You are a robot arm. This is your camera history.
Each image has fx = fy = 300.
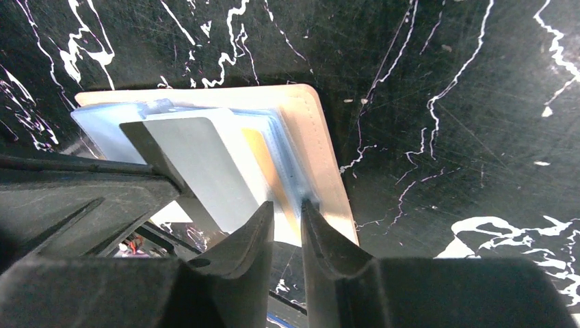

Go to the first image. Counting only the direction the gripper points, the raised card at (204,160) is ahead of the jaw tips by 0.4in.
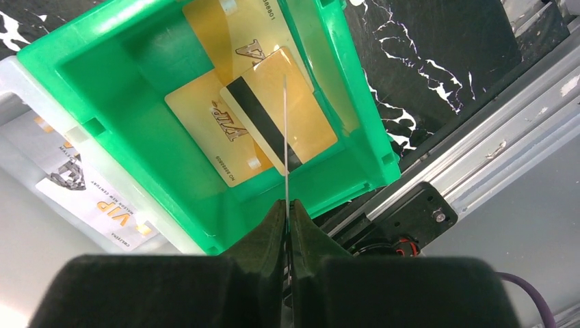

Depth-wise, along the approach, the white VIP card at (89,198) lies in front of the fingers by 1.8in.
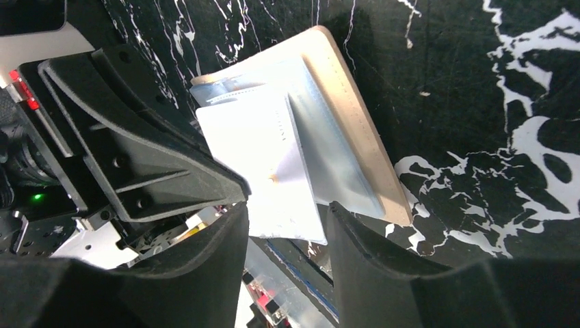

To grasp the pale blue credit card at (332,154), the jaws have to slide right.
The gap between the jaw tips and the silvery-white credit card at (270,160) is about 1.0in.
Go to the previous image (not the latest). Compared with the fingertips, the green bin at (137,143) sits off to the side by 2.8in to the left.
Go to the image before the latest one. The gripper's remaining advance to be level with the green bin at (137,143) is 0.8in.
